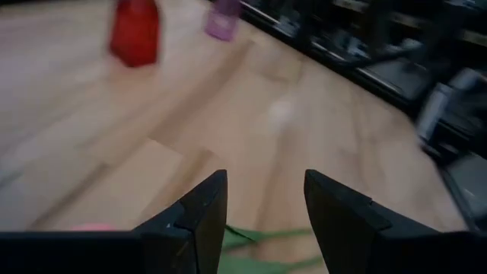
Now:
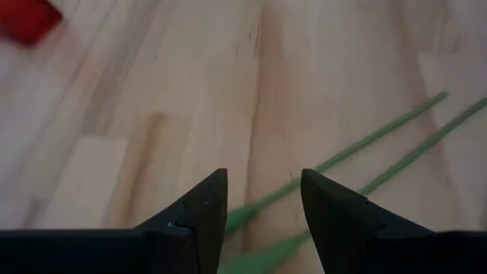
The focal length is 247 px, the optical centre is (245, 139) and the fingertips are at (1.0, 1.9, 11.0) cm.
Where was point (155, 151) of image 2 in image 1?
[200, 171]
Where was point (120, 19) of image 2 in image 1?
[197, 81]
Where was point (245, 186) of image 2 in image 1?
[258, 216]
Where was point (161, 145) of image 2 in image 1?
[205, 170]
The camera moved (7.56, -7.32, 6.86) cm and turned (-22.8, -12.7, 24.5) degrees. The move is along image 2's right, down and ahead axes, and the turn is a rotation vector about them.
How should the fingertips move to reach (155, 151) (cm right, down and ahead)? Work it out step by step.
In image 1: (200, 171)
Lens distortion: small
With the camera's turn undone = (200, 171) rotated by (22.8, 12.7, -24.5) degrees = (250, 78)
Shift in x = 250 - 155 = 95 px
Pixels from centre = 250 - 245 = 5 px
Depth = (focal length * move right - pixels from centre * move ahead) / shift = (247 * 7.56 - 5 * 6.86) / 95 = (1867.32 - 34.3) / 95 = 1833.02 / 95 = 19.3 cm
Right of the camera = (x - centre x) * depth / focal length = (155 - 245) * 19.3 / 247 = -7.0 cm
Down from the camera = (y - centre y) * depth / focal length = (151 - 139) * 19.3 / 247 = 0.9 cm
Offset = (right, down, depth) - fingertips = (-7.0, 0.9, 19.3) - (1.0, 1.9, 11.0) = (-8.0, -1.0, 8.3) cm
Between the fingers? no
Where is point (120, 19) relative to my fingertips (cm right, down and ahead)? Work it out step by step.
In image 1: (197, 81)
Lens distortion: small
With the camera's turn undone = (197, 81) rotated by (22.8, 12.7, -24.5) degrees = (202, -14)
Shift in x = 202 - 120 = 82 px
Pixels from centre = 202 - 245 = -43 px
Depth = (focal length * move right - pixels from centre * move ahead) / shift = (247 * 7.56 - (-43) * 6.86) / 82 = (1867.32 - (-294.98)) / 82 = 2162.3 / 82 = 26.4 cm
Right of the camera: about -13.5 cm
Down from the camera: about -12.9 cm
Offset = (right, down, depth) - fingertips = (-13.5, -12.9, 26.4) - (1.0, 1.9, 11.0) = (-14.5, -14.8, 15.4) cm
Between the fingers? no
